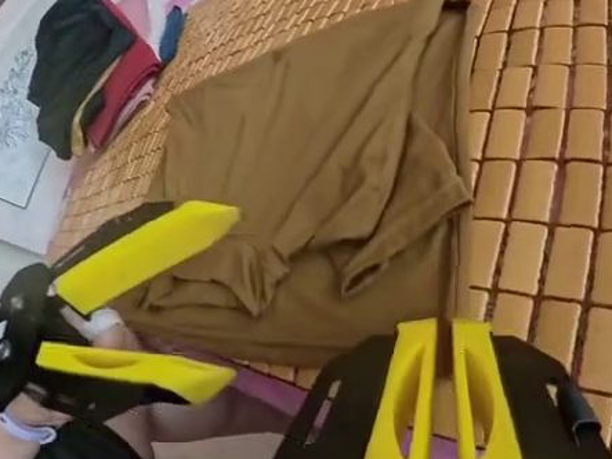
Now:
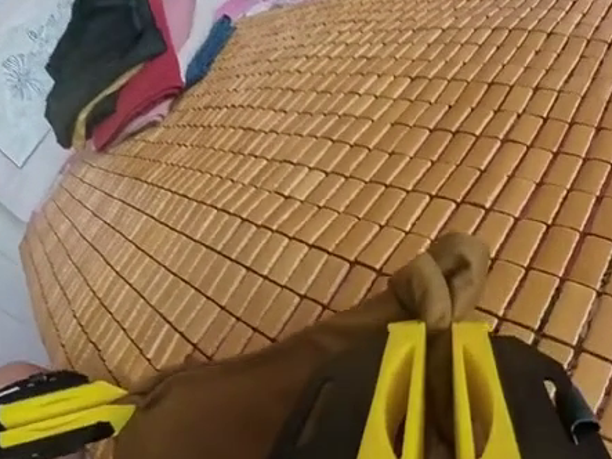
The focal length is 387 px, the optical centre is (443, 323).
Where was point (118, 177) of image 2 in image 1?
[125, 159]
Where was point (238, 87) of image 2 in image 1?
[212, 39]
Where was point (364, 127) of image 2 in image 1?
[334, 3]
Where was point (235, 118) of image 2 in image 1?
[220, 54]
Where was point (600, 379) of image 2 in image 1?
[565, 40]
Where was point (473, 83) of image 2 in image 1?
out of view
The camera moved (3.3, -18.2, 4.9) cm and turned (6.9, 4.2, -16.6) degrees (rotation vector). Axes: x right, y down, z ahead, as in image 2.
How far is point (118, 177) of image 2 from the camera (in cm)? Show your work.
Match in image 1: (125, 159)
Lens distortion: too large to triangulate
Estimated depth ≈ 54.0 cm
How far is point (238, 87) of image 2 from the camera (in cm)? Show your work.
Match in image 1: (212, 39)
Lens distortion: too large to triangulate
Estimated depth ≈ 54.0 cm
